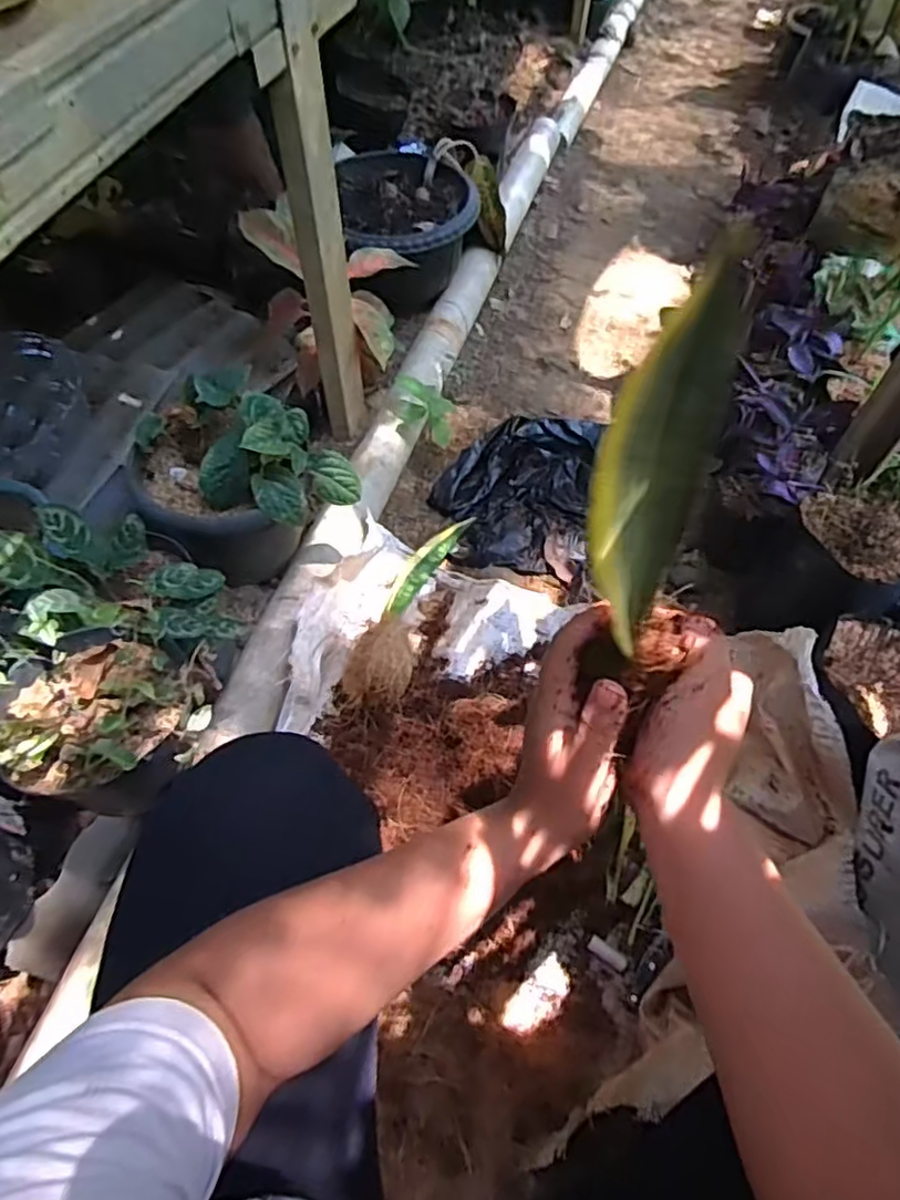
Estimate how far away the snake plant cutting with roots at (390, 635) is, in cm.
105.8
